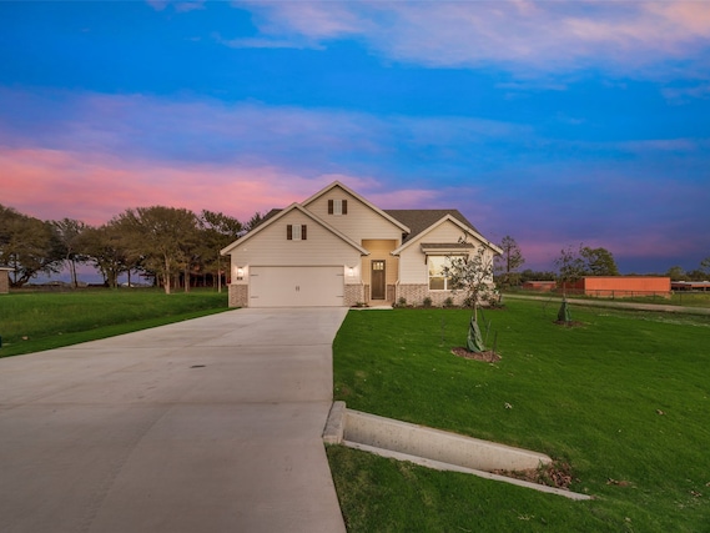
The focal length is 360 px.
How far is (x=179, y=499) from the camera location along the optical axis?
3344mm

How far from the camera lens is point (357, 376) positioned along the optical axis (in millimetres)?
7446

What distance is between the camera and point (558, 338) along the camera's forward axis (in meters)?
13.1

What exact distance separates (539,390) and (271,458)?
633 centimetres

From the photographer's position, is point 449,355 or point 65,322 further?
point 65,322

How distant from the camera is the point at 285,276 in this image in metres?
22.6

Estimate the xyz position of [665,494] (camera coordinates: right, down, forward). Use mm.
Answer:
(4274, 3139, 4806)

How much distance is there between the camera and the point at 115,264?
6222 cm

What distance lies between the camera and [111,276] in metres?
62.9

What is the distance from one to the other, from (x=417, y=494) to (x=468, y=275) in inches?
313

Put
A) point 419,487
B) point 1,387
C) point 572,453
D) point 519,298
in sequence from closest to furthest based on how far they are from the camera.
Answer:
point 419,487 → point 572,453 → point 1,387 → point 519,298

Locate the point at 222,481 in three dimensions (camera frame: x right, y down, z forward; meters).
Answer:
(-1.28, 2.09, 3.61)

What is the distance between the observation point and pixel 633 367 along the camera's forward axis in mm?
9792

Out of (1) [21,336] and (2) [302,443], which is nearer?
(2) [302,443]

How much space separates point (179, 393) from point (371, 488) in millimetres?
4032

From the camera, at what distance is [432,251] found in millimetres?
22186

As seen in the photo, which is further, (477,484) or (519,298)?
(519,298)

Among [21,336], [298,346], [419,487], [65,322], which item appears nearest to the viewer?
[419,487]

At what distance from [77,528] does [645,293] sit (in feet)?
178

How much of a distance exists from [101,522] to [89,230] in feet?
229

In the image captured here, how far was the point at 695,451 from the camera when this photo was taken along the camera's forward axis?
5.96 m

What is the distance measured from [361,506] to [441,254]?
2001 cm

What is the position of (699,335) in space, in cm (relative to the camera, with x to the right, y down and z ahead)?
(1414, 282, 1429)
